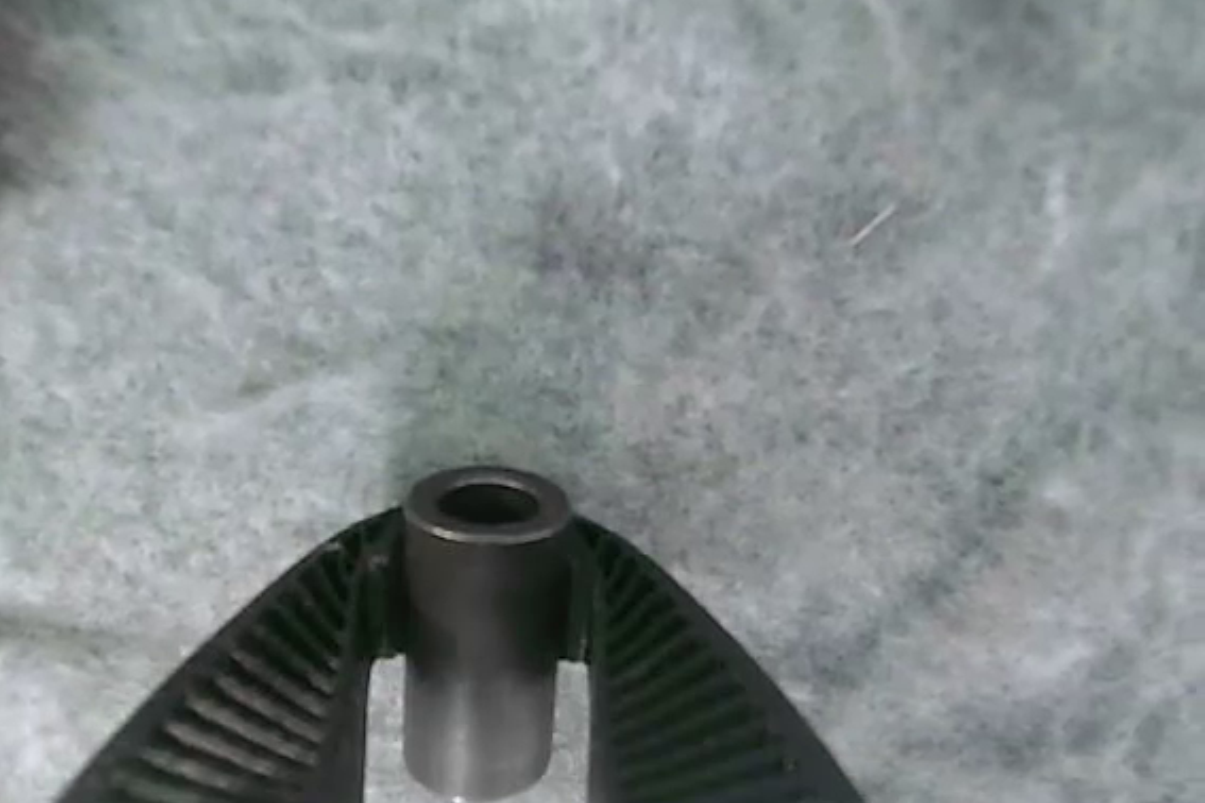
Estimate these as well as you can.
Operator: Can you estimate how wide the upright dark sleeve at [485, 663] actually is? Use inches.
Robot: 0.7 inches
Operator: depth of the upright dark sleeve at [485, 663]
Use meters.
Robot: 0.107 meters
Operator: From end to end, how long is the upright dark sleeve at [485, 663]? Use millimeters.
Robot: 40 millimeters
